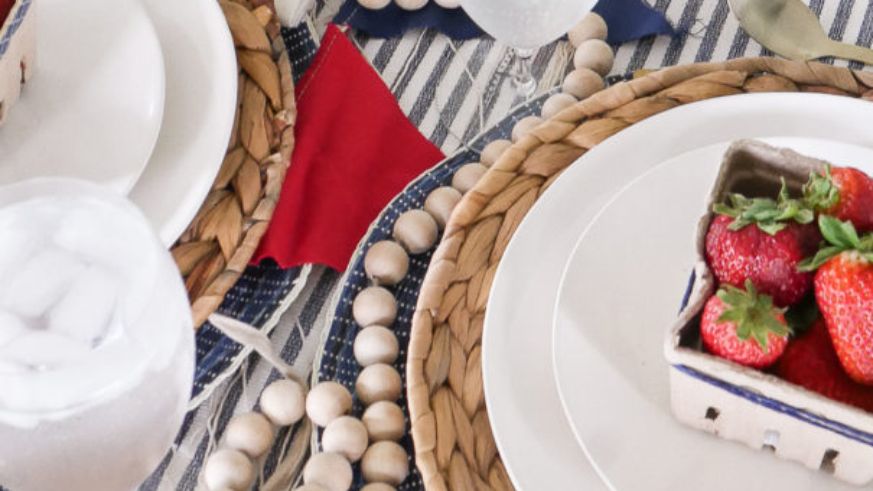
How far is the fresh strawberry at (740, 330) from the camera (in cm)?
64.2
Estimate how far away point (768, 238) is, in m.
0.662
